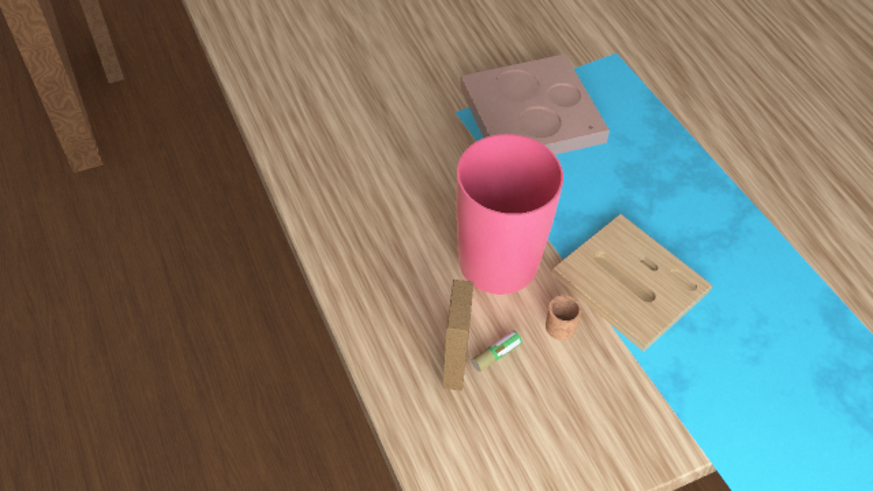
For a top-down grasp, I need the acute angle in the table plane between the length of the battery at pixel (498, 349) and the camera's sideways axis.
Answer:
38 degrees
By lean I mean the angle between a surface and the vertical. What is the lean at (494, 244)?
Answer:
3 degrees
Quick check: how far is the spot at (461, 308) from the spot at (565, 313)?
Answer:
15cm
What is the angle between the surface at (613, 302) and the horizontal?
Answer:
0 degrees
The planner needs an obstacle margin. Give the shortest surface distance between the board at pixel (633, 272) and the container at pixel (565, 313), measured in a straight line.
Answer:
2cm
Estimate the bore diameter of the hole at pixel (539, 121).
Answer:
5cm
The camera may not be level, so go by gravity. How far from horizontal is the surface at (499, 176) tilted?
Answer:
87 degrees
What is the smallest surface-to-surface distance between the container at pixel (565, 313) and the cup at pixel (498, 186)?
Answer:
4cm
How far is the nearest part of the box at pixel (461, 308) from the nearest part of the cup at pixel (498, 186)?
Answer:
5cm
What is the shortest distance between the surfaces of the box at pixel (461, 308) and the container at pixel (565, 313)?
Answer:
8cm
